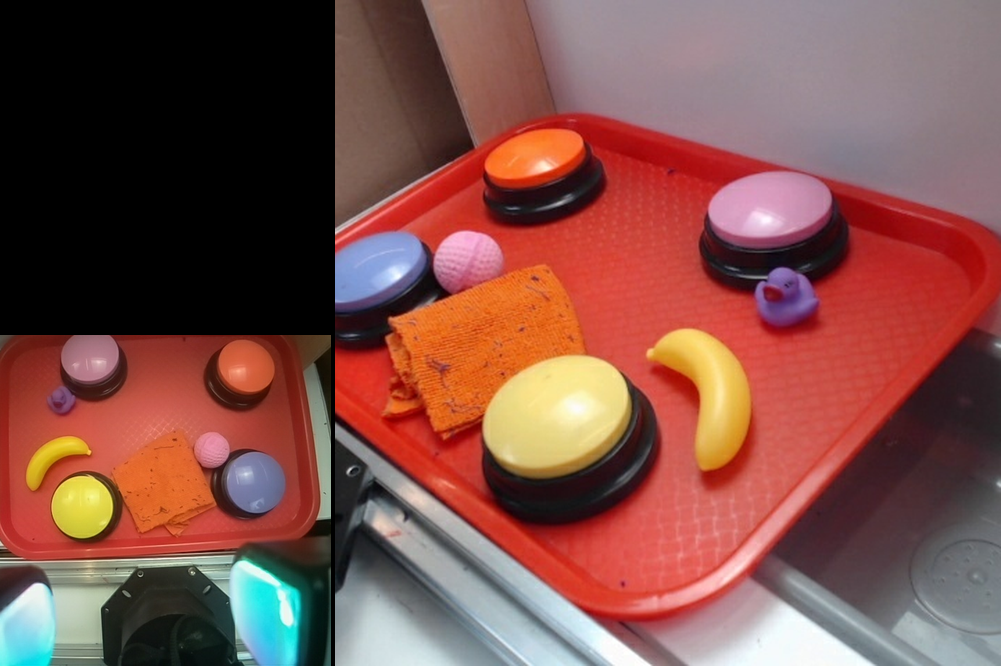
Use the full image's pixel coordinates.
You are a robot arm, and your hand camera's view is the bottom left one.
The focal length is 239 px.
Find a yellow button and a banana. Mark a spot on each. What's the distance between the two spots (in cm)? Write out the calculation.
Yellow button: pixel (82, 506), depth ~ 26.3 cm
Banana: pixel (51, 457), depth ~ 28.1 cm
Gap across the image ~ 7.2 cm
Depth gap = 28.1 - 26.3 = 1.8 cm
Total distance = sqrt(gap across the image**2 + depth gap**2) = sqrt(7.2**2 + 1.8**2) = 7.4 cm
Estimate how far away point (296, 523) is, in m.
0.30
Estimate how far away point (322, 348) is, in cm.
27.9
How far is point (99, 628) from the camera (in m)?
0.28
